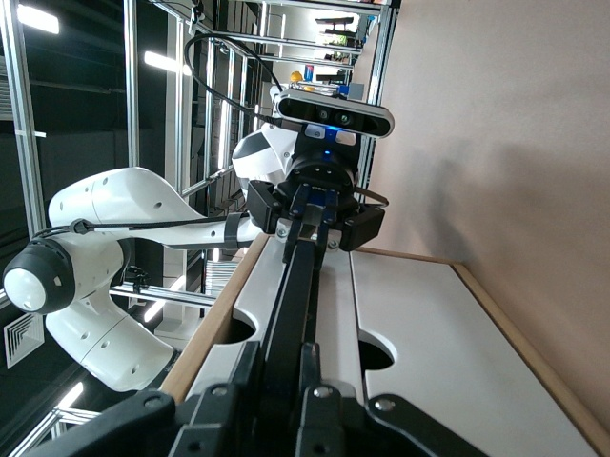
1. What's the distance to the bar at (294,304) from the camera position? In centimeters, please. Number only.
18.7
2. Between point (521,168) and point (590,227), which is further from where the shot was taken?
point (521,168)
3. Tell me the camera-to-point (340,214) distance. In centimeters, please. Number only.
31.5
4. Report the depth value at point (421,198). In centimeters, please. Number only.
55.3
